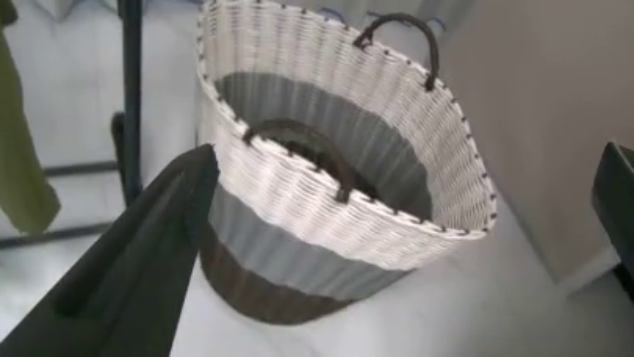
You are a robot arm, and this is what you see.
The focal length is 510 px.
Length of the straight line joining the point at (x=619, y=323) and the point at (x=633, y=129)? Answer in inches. 19.3
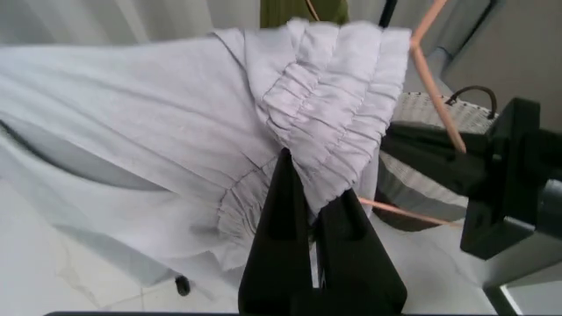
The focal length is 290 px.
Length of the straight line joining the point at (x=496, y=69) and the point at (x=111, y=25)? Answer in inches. 67.4
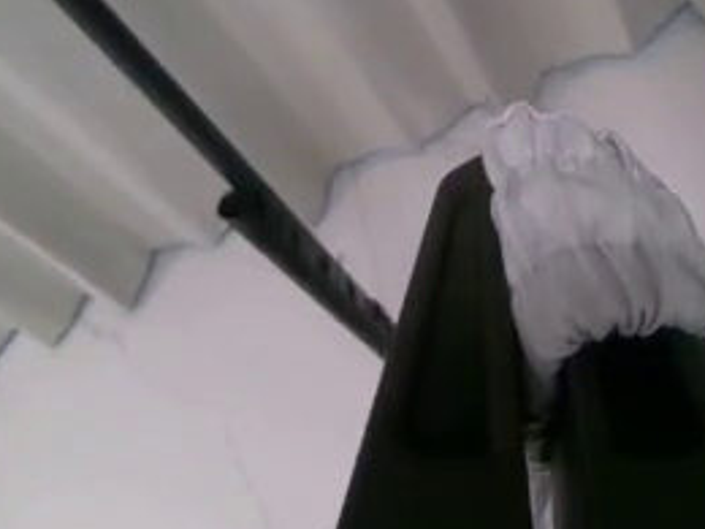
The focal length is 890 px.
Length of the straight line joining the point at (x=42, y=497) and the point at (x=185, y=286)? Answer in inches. 17.5
